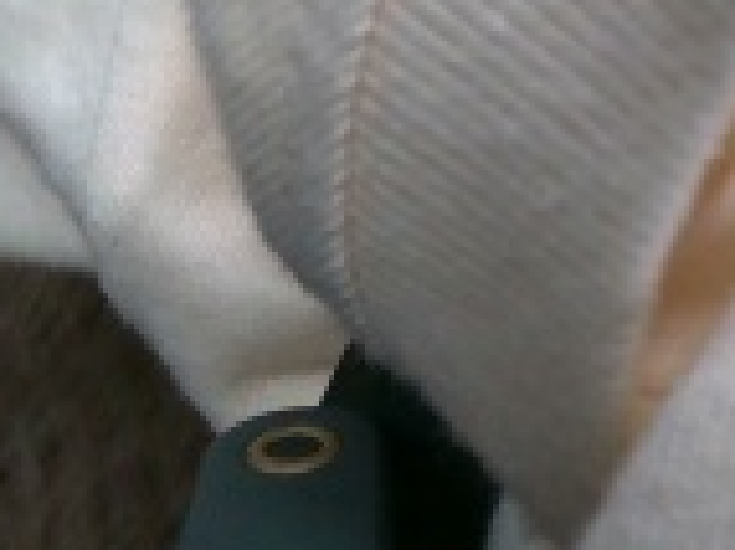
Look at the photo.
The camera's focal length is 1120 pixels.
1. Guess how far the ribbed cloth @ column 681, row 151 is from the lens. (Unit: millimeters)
about 62 millimeters
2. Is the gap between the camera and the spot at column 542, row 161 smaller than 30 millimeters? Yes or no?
no
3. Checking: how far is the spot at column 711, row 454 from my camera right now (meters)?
about 0.060 meters
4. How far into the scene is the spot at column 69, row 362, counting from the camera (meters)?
about 0.269 meters
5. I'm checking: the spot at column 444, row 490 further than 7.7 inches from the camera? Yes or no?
no
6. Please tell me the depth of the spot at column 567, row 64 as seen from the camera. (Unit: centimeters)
about 6.3 centimeters
